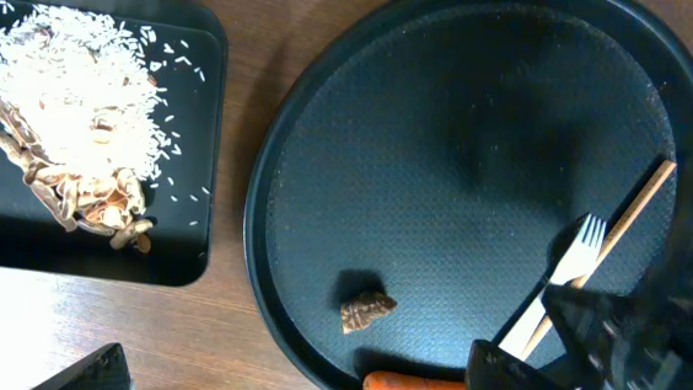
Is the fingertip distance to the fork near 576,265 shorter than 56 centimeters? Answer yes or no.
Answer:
Yes.
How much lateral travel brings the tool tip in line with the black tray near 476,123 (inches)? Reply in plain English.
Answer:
Measured sideways from the fingers, the position of the black tray near 476,123 is 5.2 inches to the right.
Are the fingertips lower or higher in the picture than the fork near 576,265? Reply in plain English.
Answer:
The fingertips are lower in the picture.
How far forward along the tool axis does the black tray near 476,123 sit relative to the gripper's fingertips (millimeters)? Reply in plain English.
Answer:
In the gripper's forward direction, the gap from the tips to the black tray near 476,123 measures 231 millimeters.
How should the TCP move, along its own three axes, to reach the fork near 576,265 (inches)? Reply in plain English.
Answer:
In the end effector's own frame, reaching the fork near 576,265 takes a move of 9.1 inches to the right, 4.1 inches down and 8.3 inches forward.
